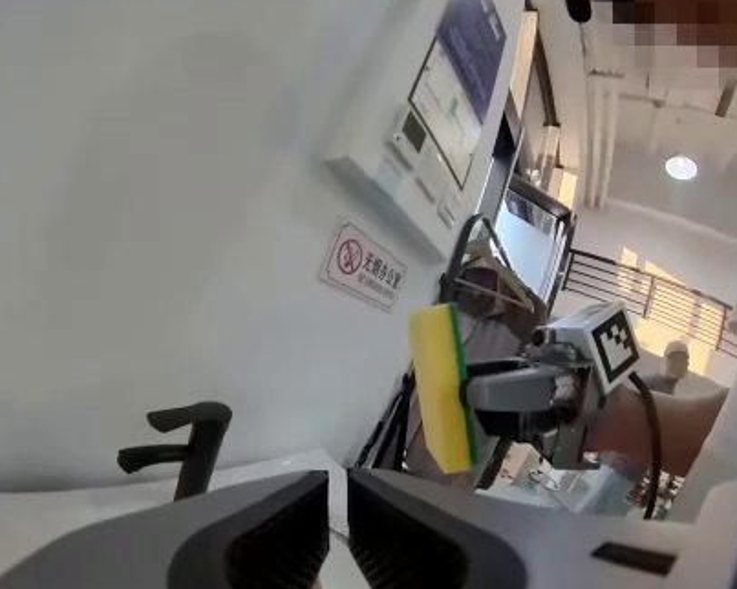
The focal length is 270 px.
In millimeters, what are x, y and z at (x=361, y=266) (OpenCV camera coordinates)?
(-14, -57, 553)

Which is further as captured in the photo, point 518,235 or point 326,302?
point 518,235

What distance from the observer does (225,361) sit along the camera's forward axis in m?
0.369

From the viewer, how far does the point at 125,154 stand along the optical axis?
219 millimetres

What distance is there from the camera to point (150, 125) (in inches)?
9.12

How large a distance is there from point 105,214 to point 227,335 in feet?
0.731

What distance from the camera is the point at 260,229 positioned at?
1.233 ft

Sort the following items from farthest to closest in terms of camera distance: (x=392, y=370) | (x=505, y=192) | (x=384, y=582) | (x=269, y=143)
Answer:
1. (x=505, y=192)
2. (x=392, y=370)
3. (x=269, y=143)
4. (x=384, y=582)

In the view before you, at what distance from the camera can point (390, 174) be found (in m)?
0.487

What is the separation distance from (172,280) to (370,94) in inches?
16.39

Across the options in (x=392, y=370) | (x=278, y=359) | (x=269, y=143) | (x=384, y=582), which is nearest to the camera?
(x=384, y=582)

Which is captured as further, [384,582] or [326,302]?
[326,302]

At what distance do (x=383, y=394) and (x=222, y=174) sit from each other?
63.0 cm

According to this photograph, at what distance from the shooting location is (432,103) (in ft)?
1.742

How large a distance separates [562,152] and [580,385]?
17.754 feet

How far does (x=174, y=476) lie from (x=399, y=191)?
61.8cm

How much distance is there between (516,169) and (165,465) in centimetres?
258.9

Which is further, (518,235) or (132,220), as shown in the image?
(518,235)

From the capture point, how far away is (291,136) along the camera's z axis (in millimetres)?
375

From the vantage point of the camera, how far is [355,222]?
20.33 inches

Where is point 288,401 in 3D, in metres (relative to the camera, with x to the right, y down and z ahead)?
(-0.150, 0.201, 0.479)

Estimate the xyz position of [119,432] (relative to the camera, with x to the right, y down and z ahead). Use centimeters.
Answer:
(-32.2, 17.3, 24.9)

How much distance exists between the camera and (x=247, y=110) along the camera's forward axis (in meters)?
0.314
